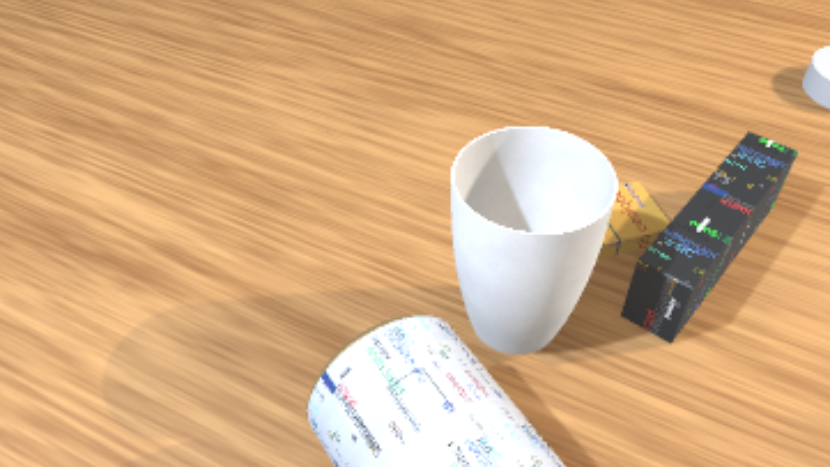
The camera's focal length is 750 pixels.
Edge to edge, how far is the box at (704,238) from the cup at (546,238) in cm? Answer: 2.4cm
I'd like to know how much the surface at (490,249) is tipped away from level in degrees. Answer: 88°
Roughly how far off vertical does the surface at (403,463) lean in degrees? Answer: 55°
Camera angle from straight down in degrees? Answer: 45°
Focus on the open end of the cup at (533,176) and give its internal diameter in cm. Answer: 6.9cm
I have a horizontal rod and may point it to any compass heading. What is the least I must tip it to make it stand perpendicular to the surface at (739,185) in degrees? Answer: 90°
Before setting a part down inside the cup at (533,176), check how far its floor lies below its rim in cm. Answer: 9.1cm
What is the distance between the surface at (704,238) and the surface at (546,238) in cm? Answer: 11.7cm
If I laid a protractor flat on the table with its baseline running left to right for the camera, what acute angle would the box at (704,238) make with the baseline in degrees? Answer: 50°
